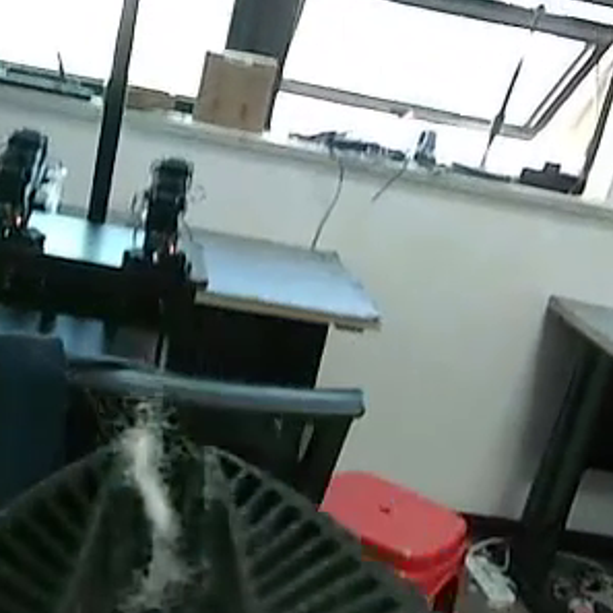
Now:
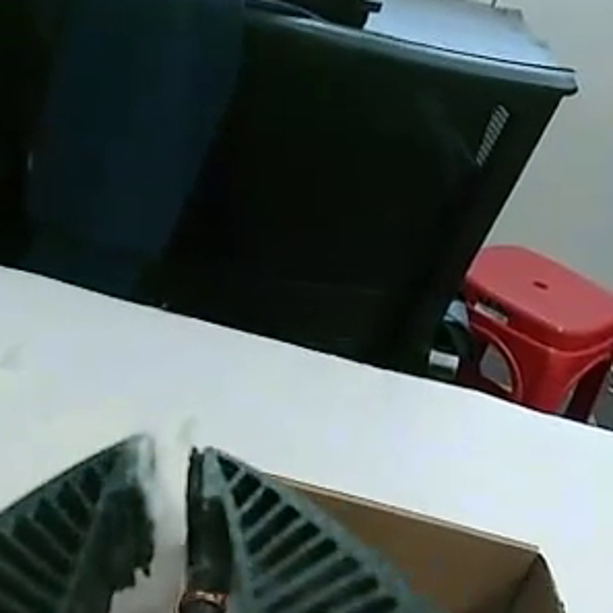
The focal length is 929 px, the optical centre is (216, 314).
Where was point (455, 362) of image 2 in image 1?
out of view
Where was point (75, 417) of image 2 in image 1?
out of view
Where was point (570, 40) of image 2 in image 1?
[383, 273]
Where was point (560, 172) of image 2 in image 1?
[393, 388]
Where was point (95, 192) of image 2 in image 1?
out of view
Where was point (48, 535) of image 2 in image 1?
on the gripper
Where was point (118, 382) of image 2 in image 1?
out of view
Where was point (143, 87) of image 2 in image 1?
out of view
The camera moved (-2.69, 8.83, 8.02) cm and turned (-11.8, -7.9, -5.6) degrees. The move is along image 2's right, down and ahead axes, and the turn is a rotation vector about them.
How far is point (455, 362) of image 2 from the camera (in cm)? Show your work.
Same point in image 1: out of view, so can't triangulate
Estimated depth: about 85.1 cm
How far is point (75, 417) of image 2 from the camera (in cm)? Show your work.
Same point in image 1: out of view, so can't triangulate
Estimated depth: about 48.8 cm
